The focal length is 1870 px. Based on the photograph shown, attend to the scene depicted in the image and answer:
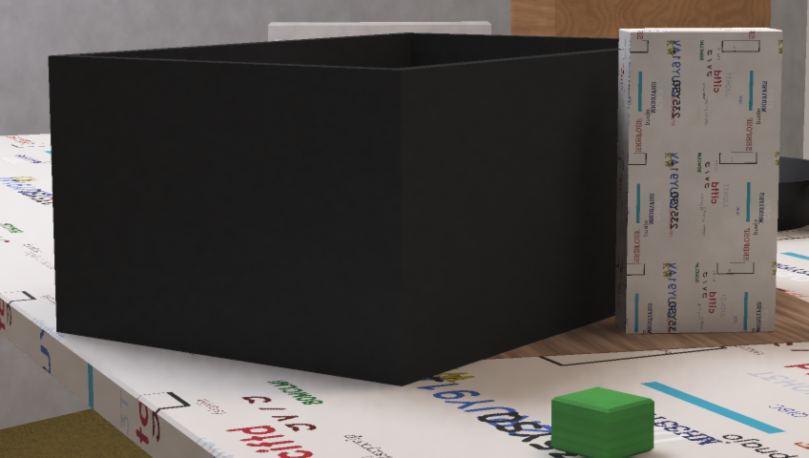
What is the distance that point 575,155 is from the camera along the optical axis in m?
1.143

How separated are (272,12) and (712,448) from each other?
356.0cm

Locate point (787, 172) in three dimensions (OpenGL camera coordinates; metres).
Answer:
(0.348, 0.052, -1.700)

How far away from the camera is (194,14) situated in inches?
164.64

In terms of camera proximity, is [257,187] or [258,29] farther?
[258,29]

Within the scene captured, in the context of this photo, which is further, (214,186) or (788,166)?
(788,166)

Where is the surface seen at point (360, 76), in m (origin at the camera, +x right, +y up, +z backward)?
(-0.024, 0.081, -0.999)

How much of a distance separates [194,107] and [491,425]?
0.272 meters

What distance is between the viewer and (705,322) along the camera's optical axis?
1.144 metres

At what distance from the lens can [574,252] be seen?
45.34 inches

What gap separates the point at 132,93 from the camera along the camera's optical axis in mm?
1094

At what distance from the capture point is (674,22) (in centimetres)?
335.7

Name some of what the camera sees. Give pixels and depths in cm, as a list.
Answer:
- block [602, 424]: 85.6 cm

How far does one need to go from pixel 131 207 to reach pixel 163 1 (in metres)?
3.068

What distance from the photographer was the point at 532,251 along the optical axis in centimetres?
111.0

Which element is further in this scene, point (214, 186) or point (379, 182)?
point (214, 186)

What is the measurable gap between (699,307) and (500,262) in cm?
14.2

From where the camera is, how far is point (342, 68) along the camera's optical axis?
3.295 feet
